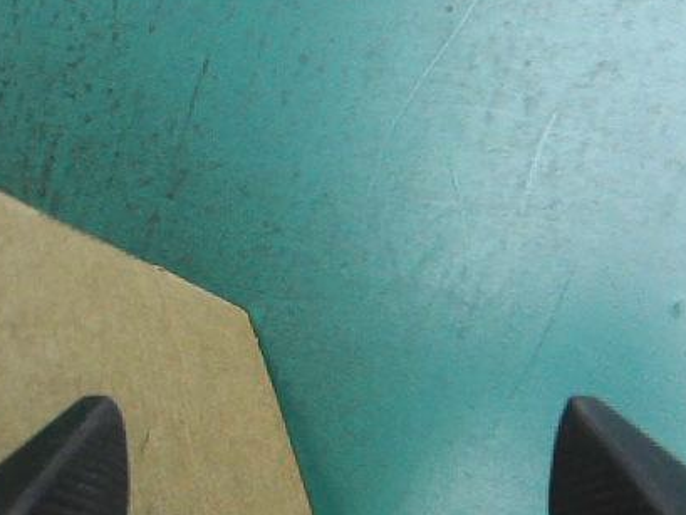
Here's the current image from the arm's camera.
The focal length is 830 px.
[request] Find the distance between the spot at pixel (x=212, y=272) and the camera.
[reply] 29 cm
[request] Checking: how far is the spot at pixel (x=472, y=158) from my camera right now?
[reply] 27 cm
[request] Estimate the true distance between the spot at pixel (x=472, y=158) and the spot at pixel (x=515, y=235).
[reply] 3 cm
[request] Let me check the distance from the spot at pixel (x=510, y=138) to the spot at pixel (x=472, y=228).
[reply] 3 cm
